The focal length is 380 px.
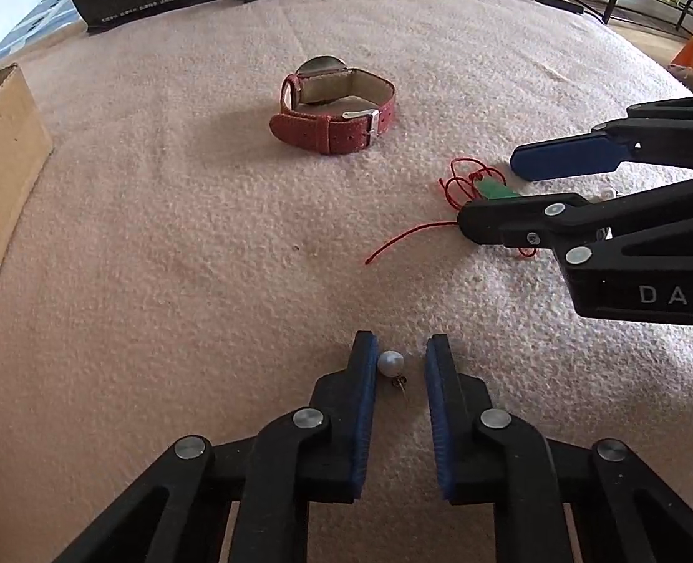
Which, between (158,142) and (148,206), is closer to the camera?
(148,206)

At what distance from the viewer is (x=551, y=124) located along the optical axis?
19.0 cm

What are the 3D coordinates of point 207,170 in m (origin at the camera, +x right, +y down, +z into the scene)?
(-0.066, -0.050, 0.165)

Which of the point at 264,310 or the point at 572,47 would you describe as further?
the point at 572,47

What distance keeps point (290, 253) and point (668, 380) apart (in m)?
0.16

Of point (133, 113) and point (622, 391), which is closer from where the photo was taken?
point (622, 391)

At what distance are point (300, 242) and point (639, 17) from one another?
2632mm

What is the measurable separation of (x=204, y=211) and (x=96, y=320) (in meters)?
0.06

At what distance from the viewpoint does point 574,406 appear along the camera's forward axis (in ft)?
0.37

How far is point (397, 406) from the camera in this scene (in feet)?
0.38

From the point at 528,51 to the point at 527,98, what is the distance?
8.6 centimetres

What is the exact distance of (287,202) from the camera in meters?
0.15

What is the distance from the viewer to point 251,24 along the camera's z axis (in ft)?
0.84

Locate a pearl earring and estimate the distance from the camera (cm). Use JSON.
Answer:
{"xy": [391, 363], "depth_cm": 11.8}

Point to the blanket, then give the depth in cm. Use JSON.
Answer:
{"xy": [161, 240], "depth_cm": 14.5}

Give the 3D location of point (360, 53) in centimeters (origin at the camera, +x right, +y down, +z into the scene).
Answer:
(0.5, -15.0, 22.4)

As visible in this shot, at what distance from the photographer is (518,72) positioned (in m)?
0.22

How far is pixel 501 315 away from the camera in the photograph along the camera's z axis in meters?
0.13

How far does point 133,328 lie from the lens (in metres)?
0.13
